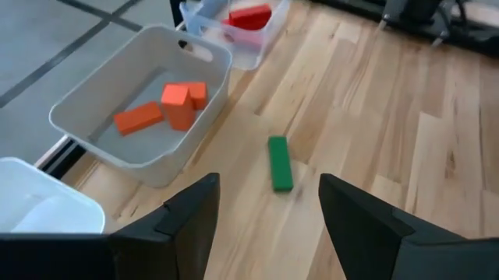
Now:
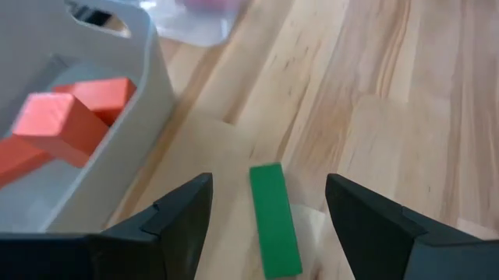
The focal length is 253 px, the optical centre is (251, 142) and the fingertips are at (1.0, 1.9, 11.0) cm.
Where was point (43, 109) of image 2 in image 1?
[174, 91]
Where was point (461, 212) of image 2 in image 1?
[378, 172]
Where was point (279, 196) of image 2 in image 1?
[284, 152]
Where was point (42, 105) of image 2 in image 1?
[173, 89]
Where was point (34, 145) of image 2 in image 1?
[161, 110]
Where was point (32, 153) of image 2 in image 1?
[157, 114]
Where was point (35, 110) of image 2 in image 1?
[170, 91]
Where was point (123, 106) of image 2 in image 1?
[206, 98]
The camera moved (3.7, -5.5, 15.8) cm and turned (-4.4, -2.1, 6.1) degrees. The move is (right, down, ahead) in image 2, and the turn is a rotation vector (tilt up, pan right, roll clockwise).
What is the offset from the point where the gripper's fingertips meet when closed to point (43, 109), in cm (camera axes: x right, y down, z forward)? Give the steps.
In image 1: (174, 91)
Lens distortion: small
With the camera's turn undone = (174, 91) rotated by (4.4, 2.1, -6.1) degrees = (177, 79)
Shift in x = 177 - 43 = 134 px
Pixels from centre = 177 - 251 = -74 px
Depth = (focal length · move right - pixels from centre · move ahead) / shift = (253 · 3.7 - (-74) · 15.8) / 134 = (936.1 - (-1169.2)) / 134 = 2105.3 / 134 = 15.7 cm
Right of the camera ≈ -13.1 cm
Down from the camera ≈ -2.1 cm
From the fingertips = (right, down, depth) - fingertips = (-13.1, -2.1, 15.7) - (1.0, 1.9, 11.0) = (-14.1, -4.0, 4.7) cm
Between the fingers? no
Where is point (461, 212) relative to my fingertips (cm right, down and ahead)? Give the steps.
In image 1: (378, 172)
Lens distortion: small
With the camera's turn undone = (378, 172) rotated by (4.4, 2.1, -6.1) degrees = (391, 139)
Shift in y = 139 - 212 = -73 px
Pixels from centre = 139 - 142 = -3 px
Depth = (focal length · move down - pixels from centre · move ahead) / shift = (253 · (-5.5) - (-3) · 15.8) / (-73) = (-1391.5 - (-47.4)) / (-73) = -1344.1 / (-73) = 18.4 cm
Right of the camera ≈ 15.5 cm
Down from the camera ≈ 5.2 cm
From the fingertips = (right, down, depth) - fingertips = (15.5, 5.2, 18.4) - (1.0, 1.9, 11.0) = (14.5, 3.3, 7.4) cm
Between the fingers? no
